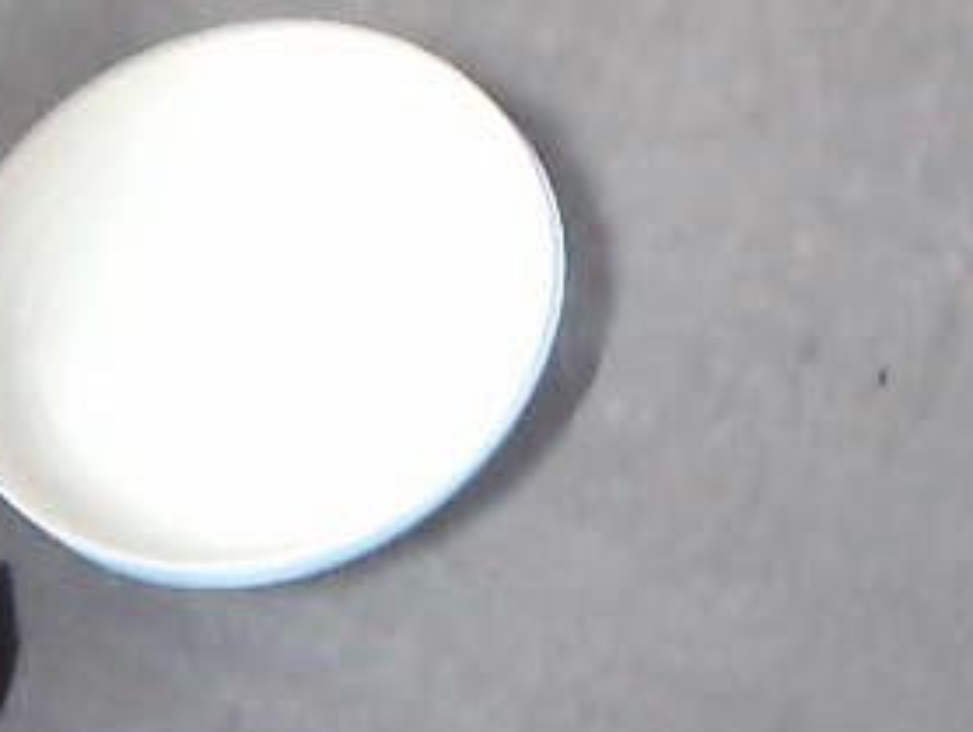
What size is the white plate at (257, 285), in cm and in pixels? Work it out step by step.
True span ≈ 19.9 cm
Opposite edges: (34, 520), (470, 84)
Span in the image = √((470 - 34)² + (520 - 84)²) = 617 px
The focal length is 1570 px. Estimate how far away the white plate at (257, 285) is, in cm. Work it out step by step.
Distance = focal length × true span / span in the image = 1570 × 19.9 / 617 = 50.6 cm
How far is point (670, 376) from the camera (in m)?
0.506
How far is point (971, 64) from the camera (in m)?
0.552
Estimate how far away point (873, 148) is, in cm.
54.0
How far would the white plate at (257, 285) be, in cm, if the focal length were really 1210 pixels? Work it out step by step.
Distance = focal length × true span / span in the image = 1210 × 19.9 / 617 = 39.0 cm
